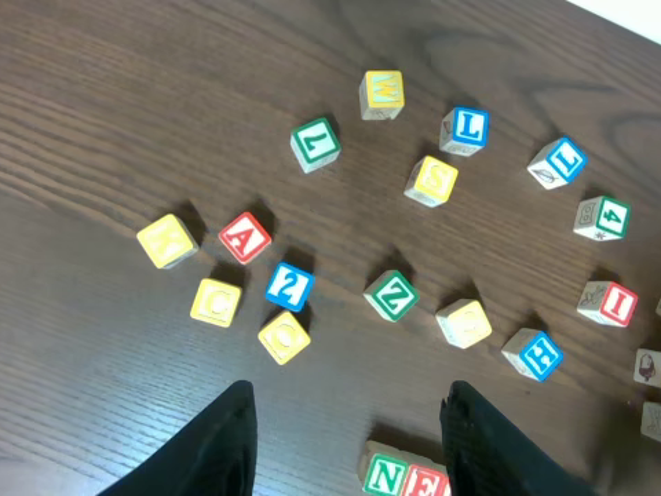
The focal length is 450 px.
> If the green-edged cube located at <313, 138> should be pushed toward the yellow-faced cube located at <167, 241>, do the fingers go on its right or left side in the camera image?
right
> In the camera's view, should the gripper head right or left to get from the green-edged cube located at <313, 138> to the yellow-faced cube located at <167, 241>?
left
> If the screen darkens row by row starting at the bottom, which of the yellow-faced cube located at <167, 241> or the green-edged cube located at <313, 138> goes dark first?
the yellow-faced cube
